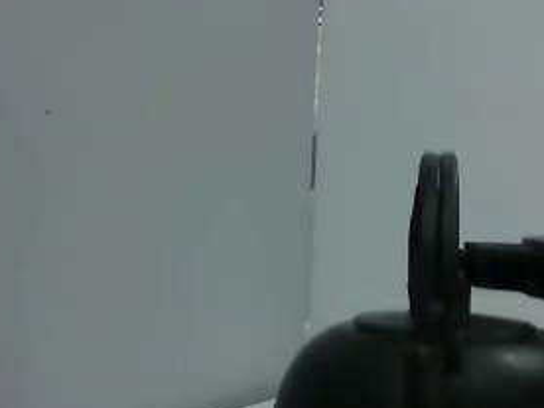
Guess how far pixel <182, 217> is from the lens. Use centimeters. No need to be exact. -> 82
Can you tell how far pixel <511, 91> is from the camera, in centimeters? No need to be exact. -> 91
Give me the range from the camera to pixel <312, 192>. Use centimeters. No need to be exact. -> 98
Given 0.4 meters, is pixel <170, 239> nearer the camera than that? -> No.
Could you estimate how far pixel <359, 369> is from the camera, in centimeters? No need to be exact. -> 43
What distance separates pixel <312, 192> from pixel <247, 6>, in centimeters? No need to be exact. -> 18
